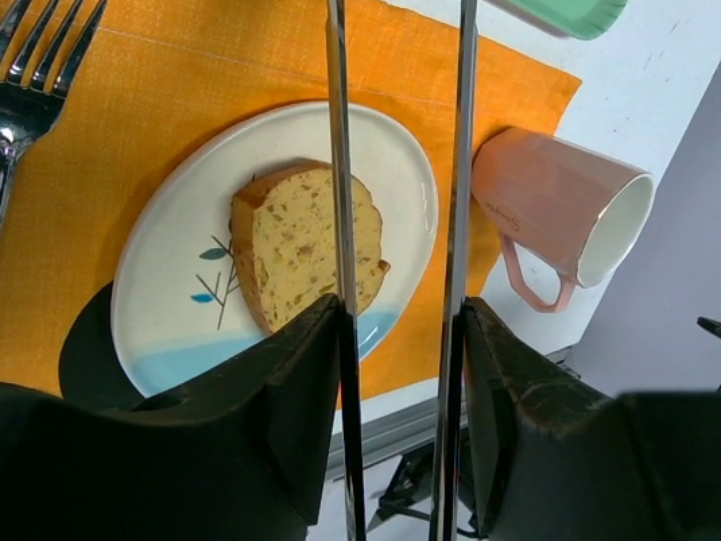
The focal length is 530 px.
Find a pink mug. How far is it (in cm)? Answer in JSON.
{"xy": [558, 198], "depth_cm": 33.0}
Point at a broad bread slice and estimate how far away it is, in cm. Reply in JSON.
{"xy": [283, 215], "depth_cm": 25.5}
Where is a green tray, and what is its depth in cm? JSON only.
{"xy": [561, 3], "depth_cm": 36.6}
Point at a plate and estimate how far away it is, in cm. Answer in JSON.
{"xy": [181, 320], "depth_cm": 27.3}
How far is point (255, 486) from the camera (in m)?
0.072
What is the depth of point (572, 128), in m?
0.462
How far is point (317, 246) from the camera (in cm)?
27.9
